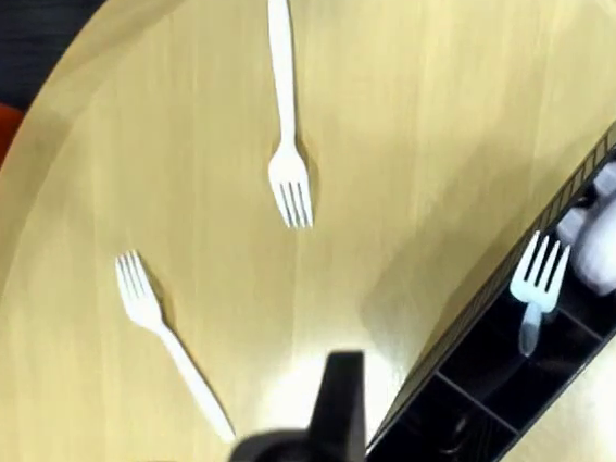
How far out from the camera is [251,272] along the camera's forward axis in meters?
0.569

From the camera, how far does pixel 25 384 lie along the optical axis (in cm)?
66.6

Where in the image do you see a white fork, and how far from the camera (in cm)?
(538, 278), 38.2 cm

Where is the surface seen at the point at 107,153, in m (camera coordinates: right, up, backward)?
(-0.135, 0.052, -0.580)

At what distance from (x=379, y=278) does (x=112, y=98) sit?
0.215 metres

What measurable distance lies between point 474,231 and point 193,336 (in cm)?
22.6

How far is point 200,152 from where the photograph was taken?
0.557 metres

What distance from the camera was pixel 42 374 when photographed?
0.657 m

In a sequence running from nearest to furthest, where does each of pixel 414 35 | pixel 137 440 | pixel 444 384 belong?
1. pixel 444 384
2. pixel 414 35
3. pixel 137 440

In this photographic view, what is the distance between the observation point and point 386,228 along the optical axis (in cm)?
52.5

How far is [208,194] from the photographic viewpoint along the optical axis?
56.3 centimetres

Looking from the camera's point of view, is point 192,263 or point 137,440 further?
point 137,440

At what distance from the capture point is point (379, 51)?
496 millimetres

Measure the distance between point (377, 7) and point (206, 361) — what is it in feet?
0.928

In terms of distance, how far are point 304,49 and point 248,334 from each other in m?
0.205

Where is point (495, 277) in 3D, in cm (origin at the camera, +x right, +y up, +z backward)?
(10.6, -2.6, -44.1)

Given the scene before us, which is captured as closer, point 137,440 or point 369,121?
point 369,121

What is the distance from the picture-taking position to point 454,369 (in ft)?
1.429
